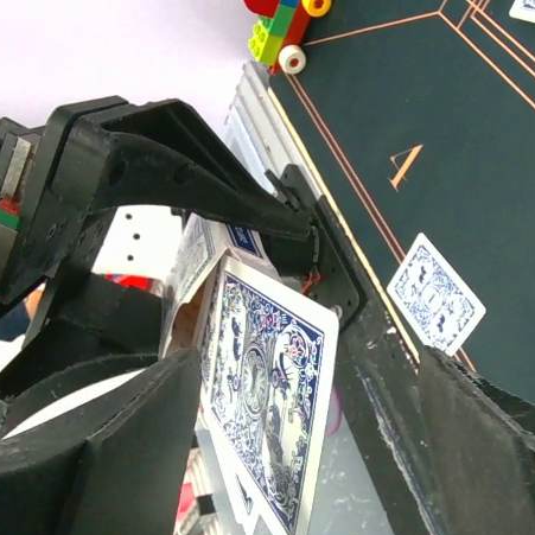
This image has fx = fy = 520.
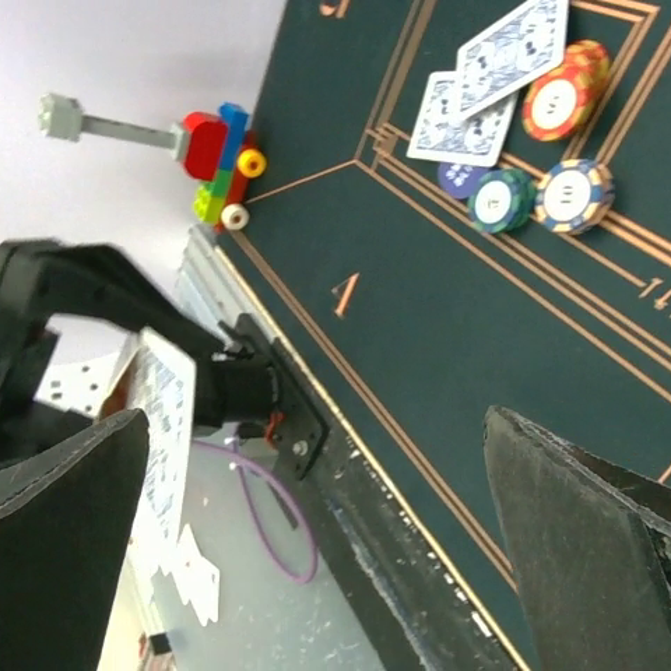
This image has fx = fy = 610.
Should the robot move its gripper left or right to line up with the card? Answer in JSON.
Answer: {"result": "right"}
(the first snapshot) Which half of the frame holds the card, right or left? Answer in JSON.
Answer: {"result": "right"}
